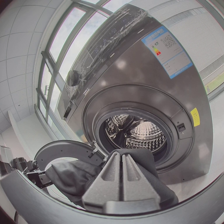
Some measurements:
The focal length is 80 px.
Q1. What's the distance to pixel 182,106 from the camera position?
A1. Roughly 137 millimetres from the viewpoint.

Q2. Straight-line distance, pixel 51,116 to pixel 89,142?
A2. I get 2743 millimetres.

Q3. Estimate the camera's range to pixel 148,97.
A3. Approximately 175 millimetres.

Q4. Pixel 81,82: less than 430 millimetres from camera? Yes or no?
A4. yes

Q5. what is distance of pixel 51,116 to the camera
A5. Close to 2284 millimetres.

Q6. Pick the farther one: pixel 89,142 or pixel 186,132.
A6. It's pixel 89,142.

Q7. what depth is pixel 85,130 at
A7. Roughly 364 millimetres.

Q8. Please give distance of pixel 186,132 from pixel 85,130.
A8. I'd say 407 millimetres.

